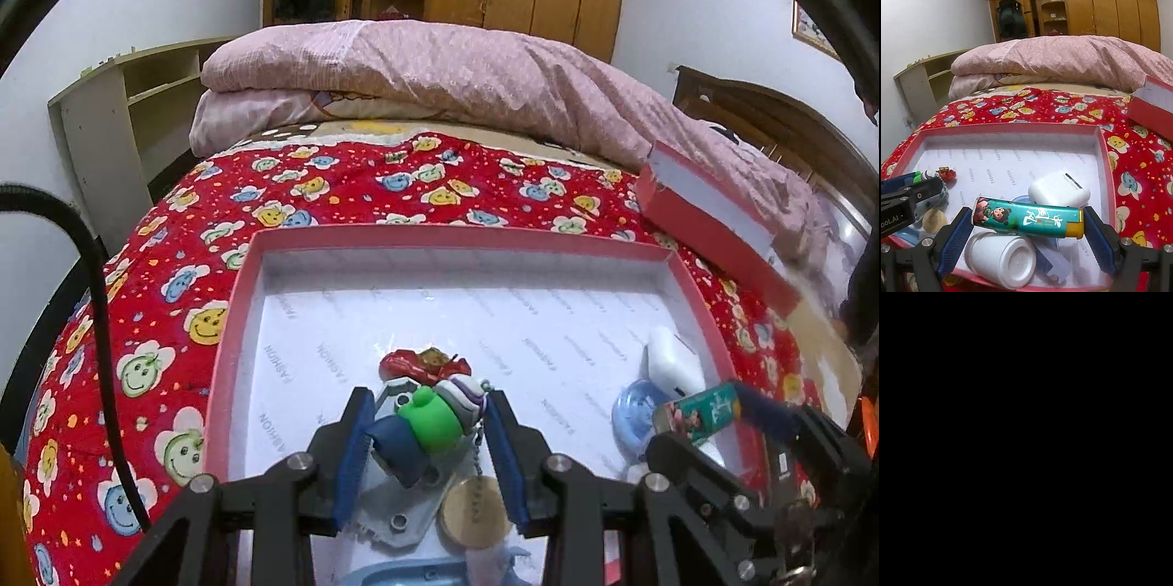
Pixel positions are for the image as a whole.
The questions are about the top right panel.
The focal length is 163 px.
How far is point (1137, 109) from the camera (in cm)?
24.2
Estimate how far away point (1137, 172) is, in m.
0.171
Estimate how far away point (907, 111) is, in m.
1.133
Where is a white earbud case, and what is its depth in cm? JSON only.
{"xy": [1058, 190], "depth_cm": 13.8}
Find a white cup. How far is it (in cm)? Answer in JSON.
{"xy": [1001, 259], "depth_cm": 8.8}
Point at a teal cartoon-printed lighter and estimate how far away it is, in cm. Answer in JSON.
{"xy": [1027, 217], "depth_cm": 10.6}
